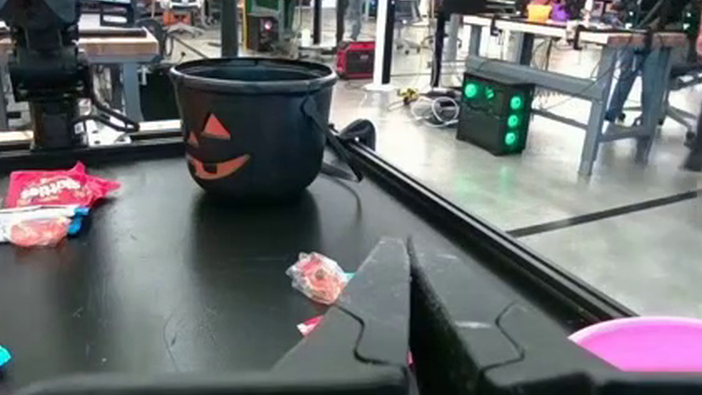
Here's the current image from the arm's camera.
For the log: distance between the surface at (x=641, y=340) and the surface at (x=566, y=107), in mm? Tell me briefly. distance from the surface at (x=641, y=340) to the surface at (x=566, y=107) is roughly 3976 millimetres
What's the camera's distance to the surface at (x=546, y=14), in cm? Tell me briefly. In this image, the depth of the surface at (x=546, y=14) is roughly 342.2 centimetres.
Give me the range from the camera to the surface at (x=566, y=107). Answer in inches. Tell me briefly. The surface at (x=566, y=107) appears at a camera distance of 151.9 inches.
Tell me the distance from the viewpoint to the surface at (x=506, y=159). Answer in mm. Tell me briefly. Looking through the camera, the surface at (x=506, y=159) is about 3518 millimetres away.
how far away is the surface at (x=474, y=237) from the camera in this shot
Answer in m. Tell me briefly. The distance from the camera to the surface at (x=474, y=237) is 0.526 metres.
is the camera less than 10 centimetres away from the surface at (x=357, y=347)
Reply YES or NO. YES
